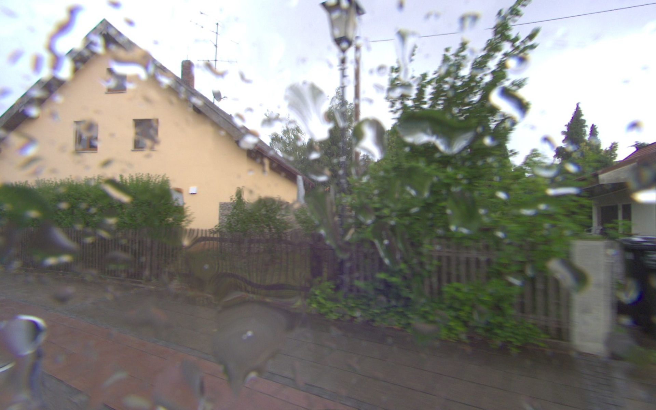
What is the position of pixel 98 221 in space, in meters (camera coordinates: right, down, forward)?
(-5.21, 0.23, 7.60)

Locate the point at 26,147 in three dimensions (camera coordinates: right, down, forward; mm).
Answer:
(-12488, -2551, 13863)

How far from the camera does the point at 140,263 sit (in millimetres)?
6825

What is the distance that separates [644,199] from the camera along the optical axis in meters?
17.5

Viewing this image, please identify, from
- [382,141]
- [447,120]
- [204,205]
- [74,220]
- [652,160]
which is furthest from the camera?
[382,141]

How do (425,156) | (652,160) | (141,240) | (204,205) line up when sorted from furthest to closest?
1. (652,160)
2. (204,205)
3. (141,240)
4. (425,156)

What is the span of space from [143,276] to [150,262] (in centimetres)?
32

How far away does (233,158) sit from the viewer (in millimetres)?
12661

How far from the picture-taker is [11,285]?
21.7ft

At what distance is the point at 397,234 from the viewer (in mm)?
4415

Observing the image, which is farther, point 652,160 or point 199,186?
point 652,160

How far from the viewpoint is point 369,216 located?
4.47 m

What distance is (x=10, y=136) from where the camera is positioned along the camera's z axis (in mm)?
13937

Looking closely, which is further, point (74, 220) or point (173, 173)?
point (173, 173)

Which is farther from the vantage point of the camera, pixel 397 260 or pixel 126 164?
pixel 126 164

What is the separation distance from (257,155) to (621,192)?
20.8m

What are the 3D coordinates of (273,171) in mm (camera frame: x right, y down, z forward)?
(-2564, -1790, 15650)

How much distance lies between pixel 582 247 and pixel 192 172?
12.3 metres

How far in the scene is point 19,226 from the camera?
8853mm

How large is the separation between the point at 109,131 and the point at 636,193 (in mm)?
25916

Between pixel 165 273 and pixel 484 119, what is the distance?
6.06m

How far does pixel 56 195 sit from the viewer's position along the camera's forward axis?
8.32 m

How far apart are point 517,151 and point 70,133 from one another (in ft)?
52.6
